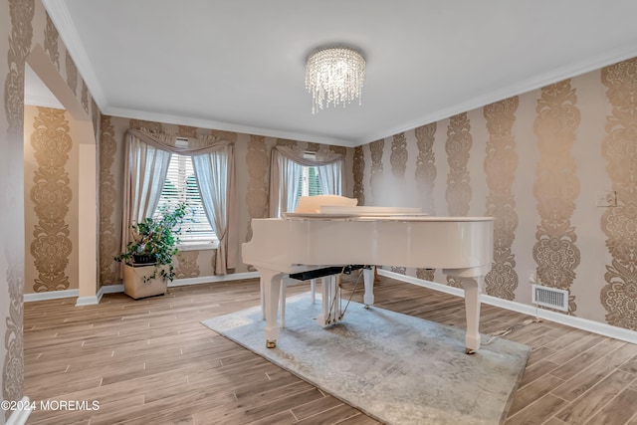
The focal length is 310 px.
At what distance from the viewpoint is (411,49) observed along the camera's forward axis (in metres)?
2.54

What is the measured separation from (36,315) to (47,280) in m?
0.79

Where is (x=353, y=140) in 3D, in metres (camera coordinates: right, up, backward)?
(0.65, 1.31, -5.72)

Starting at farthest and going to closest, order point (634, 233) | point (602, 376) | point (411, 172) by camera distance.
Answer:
point (411, 172) > point (634, 233) > point (602, 376)

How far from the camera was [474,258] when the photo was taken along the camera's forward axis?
2043mm

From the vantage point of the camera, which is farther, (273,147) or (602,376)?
(273,147)

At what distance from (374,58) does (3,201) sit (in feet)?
8.56

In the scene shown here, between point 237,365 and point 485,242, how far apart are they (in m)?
1.89

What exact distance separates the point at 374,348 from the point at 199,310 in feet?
6.46

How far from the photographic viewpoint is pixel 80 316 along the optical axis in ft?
10.2

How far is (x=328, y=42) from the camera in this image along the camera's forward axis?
2.45 meters

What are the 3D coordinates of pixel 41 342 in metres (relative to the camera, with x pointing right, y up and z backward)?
(-2.18, -1.02, -2.46)

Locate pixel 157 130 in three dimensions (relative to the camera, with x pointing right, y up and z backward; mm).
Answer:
(-2199, 1116, -4277)

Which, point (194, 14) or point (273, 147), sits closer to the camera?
point (194, 14)

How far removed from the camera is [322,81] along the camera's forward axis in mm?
2732

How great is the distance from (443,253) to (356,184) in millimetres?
3922

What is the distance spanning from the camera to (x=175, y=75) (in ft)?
9.91

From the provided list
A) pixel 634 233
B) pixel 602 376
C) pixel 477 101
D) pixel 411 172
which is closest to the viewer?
pixel 602 376

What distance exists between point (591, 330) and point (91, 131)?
517 cm

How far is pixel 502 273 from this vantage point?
3.43 m

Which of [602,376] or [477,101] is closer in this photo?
[602,376]

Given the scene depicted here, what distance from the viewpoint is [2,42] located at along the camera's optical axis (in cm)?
131

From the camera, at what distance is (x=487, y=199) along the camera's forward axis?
361cm
